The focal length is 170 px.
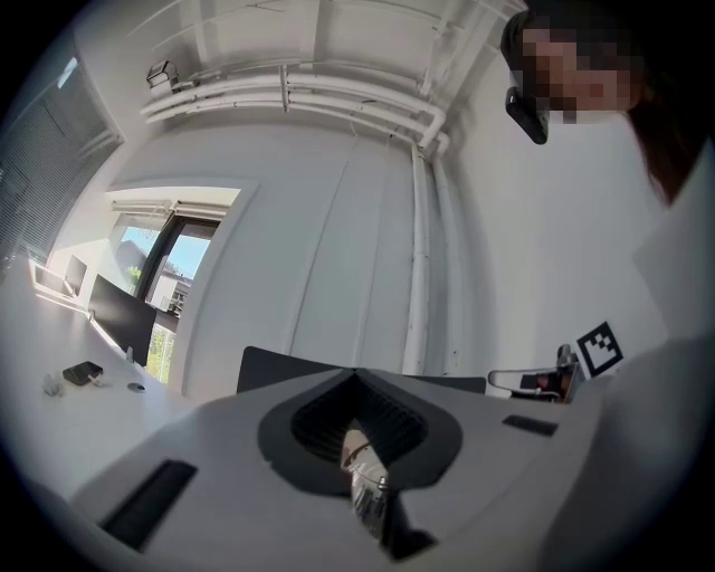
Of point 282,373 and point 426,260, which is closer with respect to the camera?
point 282,373

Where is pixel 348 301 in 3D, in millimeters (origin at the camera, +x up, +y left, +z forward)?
(-72, 36, 759)

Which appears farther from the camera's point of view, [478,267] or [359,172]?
[359,172]

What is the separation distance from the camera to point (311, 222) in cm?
84.4

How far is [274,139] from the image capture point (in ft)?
3.350

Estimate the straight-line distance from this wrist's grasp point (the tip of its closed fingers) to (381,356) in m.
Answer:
0.668

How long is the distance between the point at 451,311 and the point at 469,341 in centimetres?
27.0

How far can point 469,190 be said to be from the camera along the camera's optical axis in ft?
3.624

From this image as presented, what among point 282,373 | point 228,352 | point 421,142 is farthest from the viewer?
point 421,142

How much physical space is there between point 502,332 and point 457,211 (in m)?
0.927

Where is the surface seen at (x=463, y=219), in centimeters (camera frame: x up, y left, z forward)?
(50.7, -82.3, 111.8)

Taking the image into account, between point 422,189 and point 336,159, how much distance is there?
644mm

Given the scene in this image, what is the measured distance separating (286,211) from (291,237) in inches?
6.78

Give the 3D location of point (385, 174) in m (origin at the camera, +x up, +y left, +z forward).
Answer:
(0.798, -0.217, 1.076)

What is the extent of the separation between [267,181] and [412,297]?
108.1 centimetres

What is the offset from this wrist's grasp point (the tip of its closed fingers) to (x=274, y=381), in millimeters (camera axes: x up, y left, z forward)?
(-209, 230, 286)

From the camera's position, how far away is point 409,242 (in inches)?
36.35

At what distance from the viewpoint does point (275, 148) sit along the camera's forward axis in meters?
0.987

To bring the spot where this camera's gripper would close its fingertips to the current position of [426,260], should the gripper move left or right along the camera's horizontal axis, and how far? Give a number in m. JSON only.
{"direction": "right", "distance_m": 0.346}

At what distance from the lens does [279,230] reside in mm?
798

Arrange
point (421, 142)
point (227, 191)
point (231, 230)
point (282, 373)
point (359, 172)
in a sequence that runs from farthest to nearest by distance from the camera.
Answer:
1. point (421, 142)
2. point (359, 172)
3. point (227, 191)
4. point (231, 230)
5. point (282, 373)

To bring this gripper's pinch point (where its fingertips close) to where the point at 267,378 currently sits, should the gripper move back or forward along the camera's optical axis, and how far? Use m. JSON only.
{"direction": "forward", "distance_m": 0.285}

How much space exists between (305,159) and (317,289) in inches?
37.58

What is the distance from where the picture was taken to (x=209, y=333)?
1.939ft

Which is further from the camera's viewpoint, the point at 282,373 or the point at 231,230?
the point at 231,230

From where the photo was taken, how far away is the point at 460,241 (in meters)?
1.030

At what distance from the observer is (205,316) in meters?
0.606
